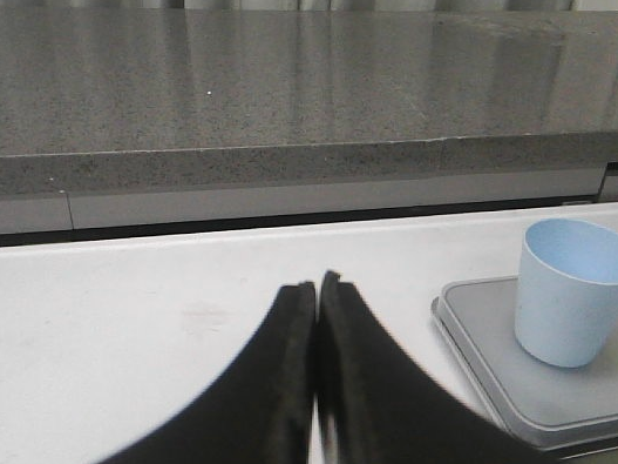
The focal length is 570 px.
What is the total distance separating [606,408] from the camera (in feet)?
1.241

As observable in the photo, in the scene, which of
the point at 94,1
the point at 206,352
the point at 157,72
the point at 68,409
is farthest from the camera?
the point at 94,1

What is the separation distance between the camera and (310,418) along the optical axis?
0.319ft

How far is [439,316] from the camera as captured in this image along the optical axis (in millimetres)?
472

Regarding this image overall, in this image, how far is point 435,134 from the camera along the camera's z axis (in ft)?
1.933

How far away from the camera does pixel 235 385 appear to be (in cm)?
8.1

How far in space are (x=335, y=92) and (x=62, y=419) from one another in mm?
456

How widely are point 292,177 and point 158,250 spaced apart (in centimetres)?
14.9

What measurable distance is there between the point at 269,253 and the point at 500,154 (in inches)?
10.51

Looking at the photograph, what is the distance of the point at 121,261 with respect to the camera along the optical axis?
0.550m

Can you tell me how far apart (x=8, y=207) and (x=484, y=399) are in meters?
0.449

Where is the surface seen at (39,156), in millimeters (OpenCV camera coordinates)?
(-241, -68, 518)

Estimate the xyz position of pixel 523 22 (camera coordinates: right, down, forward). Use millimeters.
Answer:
(405, -394, 1061)

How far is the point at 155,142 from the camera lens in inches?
21.57

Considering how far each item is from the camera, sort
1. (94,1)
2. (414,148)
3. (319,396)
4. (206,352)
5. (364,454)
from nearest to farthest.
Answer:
(364,454), (319,396), (206,352), (414,148), (94,1)

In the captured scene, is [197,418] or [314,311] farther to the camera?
[314,311]

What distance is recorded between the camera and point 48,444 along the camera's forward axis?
15.26 inches

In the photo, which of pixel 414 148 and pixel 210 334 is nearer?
pixel 210 334

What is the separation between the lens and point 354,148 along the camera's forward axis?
1.867 ft

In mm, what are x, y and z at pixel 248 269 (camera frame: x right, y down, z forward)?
(-57, 35, 547)

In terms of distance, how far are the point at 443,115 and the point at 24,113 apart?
0.448m

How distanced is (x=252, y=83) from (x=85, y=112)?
0.659 ft

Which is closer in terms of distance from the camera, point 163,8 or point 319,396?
point 319,396
